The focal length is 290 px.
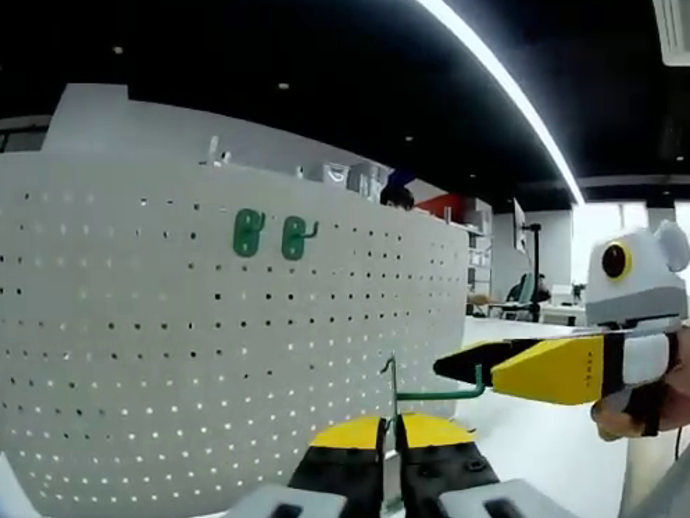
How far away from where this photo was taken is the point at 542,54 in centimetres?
167.2

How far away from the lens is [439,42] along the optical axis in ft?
5.983

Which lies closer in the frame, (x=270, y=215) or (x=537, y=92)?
(x=270, y=215)

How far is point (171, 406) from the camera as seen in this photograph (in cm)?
21.0

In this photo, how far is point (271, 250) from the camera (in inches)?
11.07

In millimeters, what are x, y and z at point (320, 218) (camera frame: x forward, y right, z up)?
(315, -27, 43)

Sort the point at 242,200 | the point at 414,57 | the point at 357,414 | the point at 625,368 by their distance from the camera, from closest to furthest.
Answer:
the point at 625,368 → the point at 242,200 → the point at 357,414 → the point at 414,57

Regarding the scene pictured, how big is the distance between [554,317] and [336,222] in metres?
3.905

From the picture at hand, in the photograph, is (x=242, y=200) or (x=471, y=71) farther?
(x=471, y=71)

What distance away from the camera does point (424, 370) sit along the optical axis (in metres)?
0.426

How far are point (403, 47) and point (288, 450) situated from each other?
2631 mm

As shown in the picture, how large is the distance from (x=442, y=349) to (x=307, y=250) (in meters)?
0.295

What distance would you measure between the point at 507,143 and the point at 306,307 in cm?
394.6

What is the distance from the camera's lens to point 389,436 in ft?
1.238

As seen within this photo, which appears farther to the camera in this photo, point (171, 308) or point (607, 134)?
point (607, 134)

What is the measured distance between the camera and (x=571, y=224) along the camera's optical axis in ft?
14.115

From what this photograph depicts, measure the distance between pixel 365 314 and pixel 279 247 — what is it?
13.7 cm

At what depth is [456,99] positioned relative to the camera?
2.549 metres

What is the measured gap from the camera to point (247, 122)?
9.037 ft

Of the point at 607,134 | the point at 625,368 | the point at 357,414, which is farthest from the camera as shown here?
the point at 607,134

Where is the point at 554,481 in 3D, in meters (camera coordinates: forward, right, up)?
(0.238, 0.280, -0.309)

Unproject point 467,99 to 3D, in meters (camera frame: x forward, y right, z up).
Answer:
(2.529, 1.195, 1.688)
